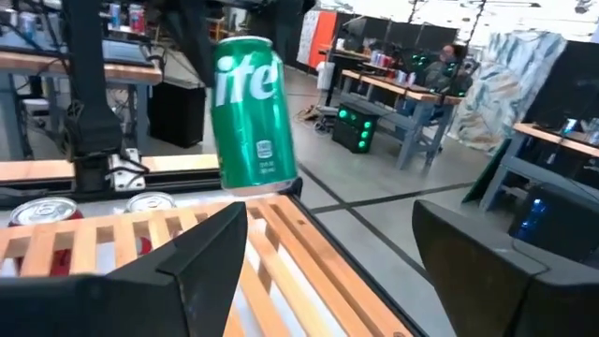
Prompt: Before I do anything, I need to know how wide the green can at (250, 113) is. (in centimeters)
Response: 6.1

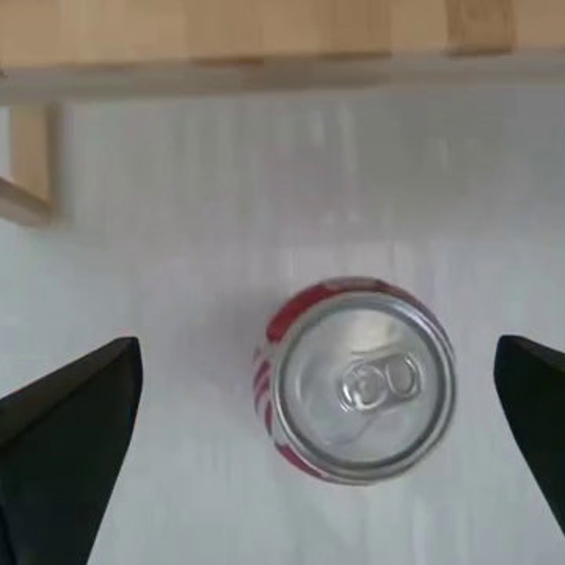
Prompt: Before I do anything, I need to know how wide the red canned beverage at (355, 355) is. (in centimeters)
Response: 5.9

